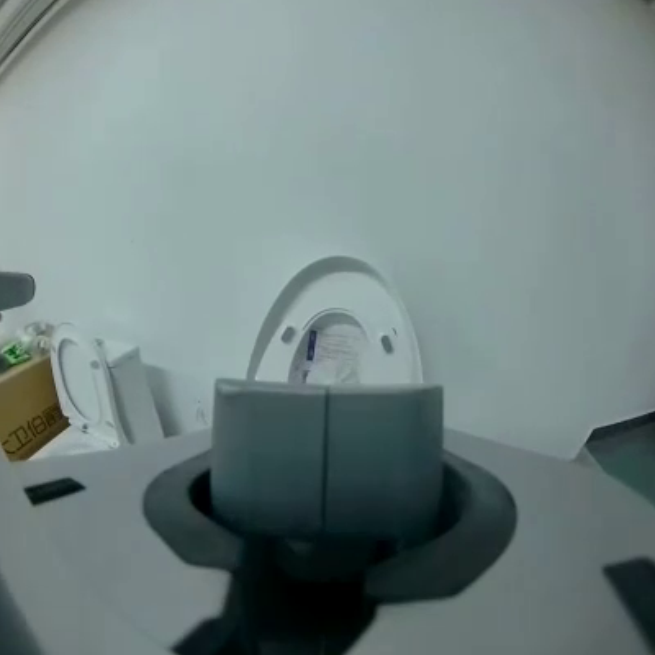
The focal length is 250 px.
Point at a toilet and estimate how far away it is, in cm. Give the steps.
Position in the image: (338, 325)
Edges: (266, 320), (408, 320)
Size in pixels = 408 − 266 = 142 px
Real size ≈ 33.3 cm
Depth = focal length × real size / size in pixels = 250 × 33.3 / 142 = 58.6 cm
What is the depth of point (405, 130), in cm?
54.8
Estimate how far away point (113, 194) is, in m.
0.657
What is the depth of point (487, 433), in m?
0.724
